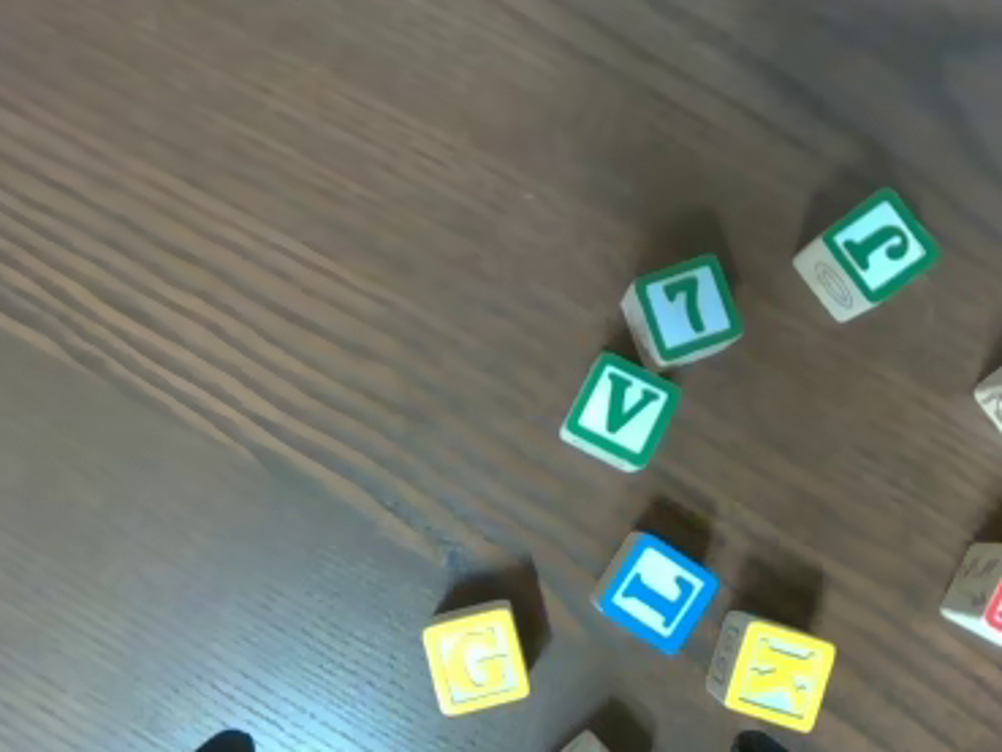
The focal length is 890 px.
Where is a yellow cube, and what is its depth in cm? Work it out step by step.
Pixel: (479, 669)
Edges: (462, 612), (488, 706)
Size in pixels = sqrt((488 - 462)**2 + (706 - 612)**2) = 98 px
Physical size ~ 3.2 cm
Depth = focal length * physical size / size in pixels = 890 * 3.2 / 98 = 29.1 cm
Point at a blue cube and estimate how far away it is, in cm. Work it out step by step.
Pixel: (653, 595)
Edges: (612, 565), (699, 620)
Size in pixels = sqrt((699 - 612)**2 + (620 - 565)**2) = 103 px
Physical size ~ 3.4 cm
Depth = focal length * physical size / size in pixels = 890 * 3.4 / 103 = 29.4 cm
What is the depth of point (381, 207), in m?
0.329
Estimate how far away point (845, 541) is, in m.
0.319
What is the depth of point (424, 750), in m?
0.320
